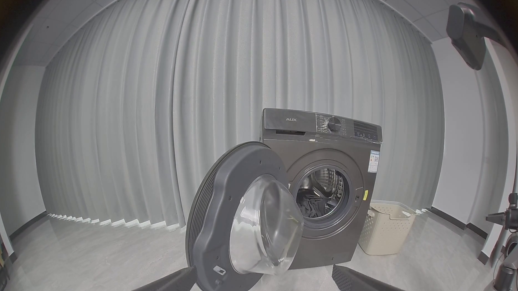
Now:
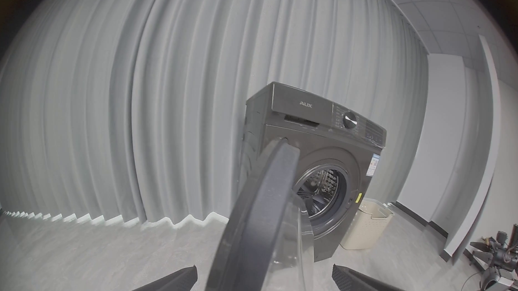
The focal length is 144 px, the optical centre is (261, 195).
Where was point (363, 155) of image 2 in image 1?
[359, 152]
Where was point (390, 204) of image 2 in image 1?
[424, 210]
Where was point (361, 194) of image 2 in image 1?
[367, 191]
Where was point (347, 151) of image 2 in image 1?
[340, 151]
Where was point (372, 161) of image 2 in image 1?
[372, 157]
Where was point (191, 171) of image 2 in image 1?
hidden
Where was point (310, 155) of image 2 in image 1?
[303, 158]
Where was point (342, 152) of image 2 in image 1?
[335, 152]
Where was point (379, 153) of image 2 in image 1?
[378, 149]
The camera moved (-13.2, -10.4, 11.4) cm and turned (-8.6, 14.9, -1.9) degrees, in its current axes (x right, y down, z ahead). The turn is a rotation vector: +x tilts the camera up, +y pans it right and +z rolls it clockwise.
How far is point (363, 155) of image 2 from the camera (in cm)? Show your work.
In image 1: (359, 152)
Lens distortion: too large to triangulate
Depth: about 51.8 cm
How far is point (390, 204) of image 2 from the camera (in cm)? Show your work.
In image 1: (424, 210)
Lens distortion: too large to triangulate
Depth: about 188.1 cm
